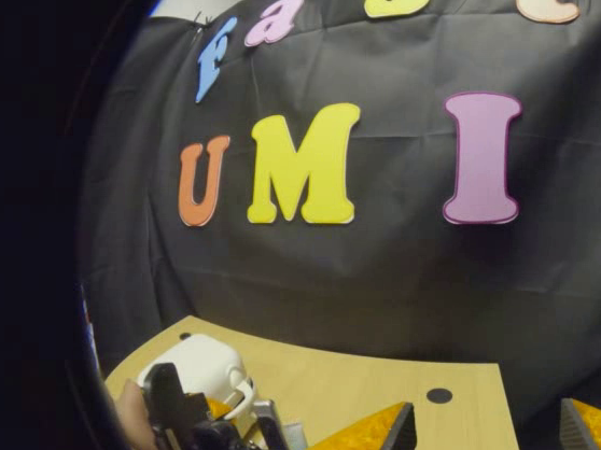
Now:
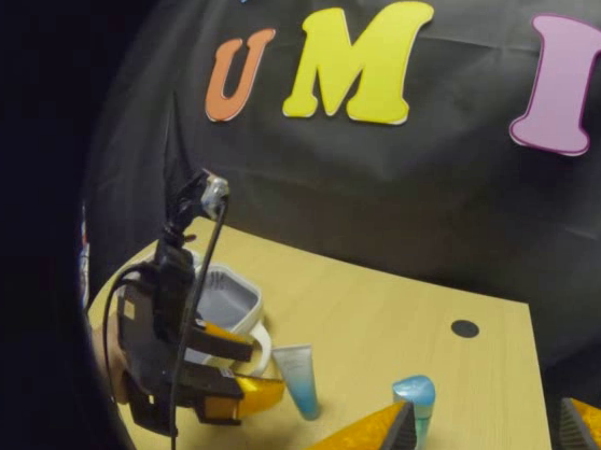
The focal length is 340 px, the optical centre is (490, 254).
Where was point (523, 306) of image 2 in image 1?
[492, 366]
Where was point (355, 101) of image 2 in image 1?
[308, 206]
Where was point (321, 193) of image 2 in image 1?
[293, 289]
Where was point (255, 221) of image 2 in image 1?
[240, 319]
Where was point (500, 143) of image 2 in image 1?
[437, 225]
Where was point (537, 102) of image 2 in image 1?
[463, 182]
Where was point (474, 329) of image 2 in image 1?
[448, 395]
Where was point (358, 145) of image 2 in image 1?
[317, 246]
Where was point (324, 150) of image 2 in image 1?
[289, 252]
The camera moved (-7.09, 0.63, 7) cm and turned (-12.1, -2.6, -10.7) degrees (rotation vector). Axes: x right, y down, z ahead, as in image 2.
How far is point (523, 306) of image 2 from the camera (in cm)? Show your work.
In image 1: (492, 366)
Lens distortion: too large to triangulate
Depth by eye ≈ 76.7 cm
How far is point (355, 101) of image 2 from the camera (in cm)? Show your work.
In image 1: (308, 206)
Lens distortion: too large to triangulate
Depth by eye ≈ 59.7 cm
